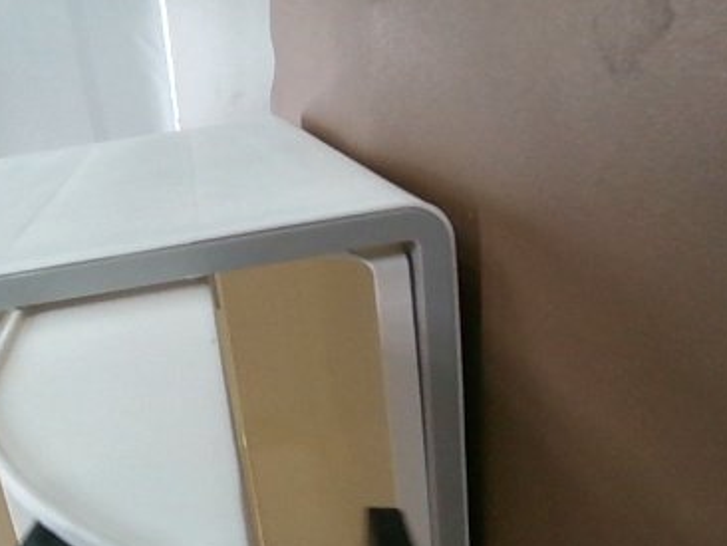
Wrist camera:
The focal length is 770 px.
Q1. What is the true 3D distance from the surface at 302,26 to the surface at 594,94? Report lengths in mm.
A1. 367 mm

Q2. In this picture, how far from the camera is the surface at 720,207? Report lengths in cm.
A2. 14.3 cm

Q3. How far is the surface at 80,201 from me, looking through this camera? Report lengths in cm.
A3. 32.3 cm

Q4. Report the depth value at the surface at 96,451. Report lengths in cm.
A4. 17.5 cm

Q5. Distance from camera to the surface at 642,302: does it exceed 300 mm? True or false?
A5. False

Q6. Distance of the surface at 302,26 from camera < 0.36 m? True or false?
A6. False

